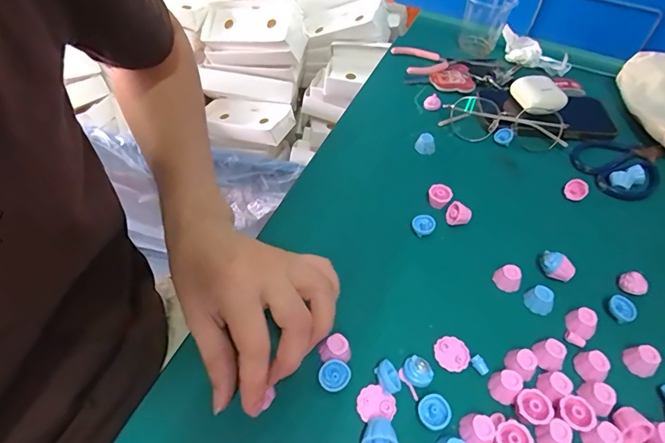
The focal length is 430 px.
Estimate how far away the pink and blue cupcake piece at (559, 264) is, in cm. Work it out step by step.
Edges: (539, 266), (574, 266)
Actual size ≈ 2.7 cm
Size in the image = 574 - 539 = 35 px
Distance = focal length × actual size / size in the image = 430 × 2.7 / 35 = 33.2 cm
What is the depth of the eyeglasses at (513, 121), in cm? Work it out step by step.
Edges: (443, 106), (568, 144)
Actual size ≈ 14.1 cm
Size in the image = √((568 - 443)² + (144 - 106)²) = 131 px
Distance = focal length × actual size / size in the image = 430 × 14.1 / 131 = 46.3 cm
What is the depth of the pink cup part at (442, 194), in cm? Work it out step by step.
Edges: (427, 195), (453, 195)
Actual size ≈ 2.3 cm
Size in the image = 453 - 427 = 26 px
Distance = focal length × actual size / size in the image = 430 × 2.3 / 26 = 38.0 cm
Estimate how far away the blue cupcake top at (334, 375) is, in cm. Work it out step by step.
Edges: (334, 358), (334, 392)
Actual size ≈ 2.2 cm
Size in the image = 392 - 358 = 34 px
Distance = focal length × actual size / size in the image = 430 × 2.2 / 34 = 27.8 cm
